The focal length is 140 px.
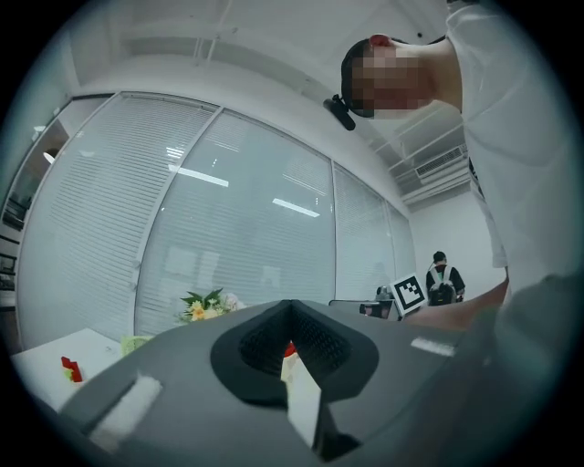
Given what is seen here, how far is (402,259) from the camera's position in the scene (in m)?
1.642

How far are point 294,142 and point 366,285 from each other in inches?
54.93

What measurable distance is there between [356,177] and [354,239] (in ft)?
2.620

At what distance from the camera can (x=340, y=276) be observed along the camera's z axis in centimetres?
93.4

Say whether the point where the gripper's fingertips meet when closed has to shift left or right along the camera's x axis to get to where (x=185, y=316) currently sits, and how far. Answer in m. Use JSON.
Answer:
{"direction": "left", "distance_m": 0.357}

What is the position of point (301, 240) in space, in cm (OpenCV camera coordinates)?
(5.2, 4.6, 85.8)

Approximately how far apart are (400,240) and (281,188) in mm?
1899

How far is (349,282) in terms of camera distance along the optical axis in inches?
38.07

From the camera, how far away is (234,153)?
2.535 feet

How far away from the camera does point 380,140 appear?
197.4 centimetres

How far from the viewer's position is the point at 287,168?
95.8cm

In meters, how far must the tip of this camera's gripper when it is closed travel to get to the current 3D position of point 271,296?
0.646

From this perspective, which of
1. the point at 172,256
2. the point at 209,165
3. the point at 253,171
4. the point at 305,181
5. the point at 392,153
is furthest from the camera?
the point at 392,153

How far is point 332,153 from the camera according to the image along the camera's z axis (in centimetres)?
132.8

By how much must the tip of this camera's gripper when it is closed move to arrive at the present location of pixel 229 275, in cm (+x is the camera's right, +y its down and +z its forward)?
(-31.2, 15.1, 49.7)

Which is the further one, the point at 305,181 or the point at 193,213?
the point at 305,181

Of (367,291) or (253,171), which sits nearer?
(253,171)

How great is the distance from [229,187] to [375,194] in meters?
1.729

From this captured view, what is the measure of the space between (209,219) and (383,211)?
1.928 metres

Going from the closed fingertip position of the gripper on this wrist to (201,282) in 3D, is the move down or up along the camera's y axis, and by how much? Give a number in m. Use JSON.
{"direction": "down", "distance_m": 0.169}

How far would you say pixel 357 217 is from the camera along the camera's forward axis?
48.80 inches

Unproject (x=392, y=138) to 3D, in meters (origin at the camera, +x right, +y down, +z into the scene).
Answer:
(1.687, -1.614, 1.759)

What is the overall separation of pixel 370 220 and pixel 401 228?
3.374ft

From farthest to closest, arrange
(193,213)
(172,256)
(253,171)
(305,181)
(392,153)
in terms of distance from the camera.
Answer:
(392,153) > (305,181) > (253,171) > (193,213) > (172,256)

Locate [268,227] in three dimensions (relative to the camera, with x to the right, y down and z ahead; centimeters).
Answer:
(-13.9, -3.1, 76.9)

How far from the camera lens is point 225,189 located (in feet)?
2.278
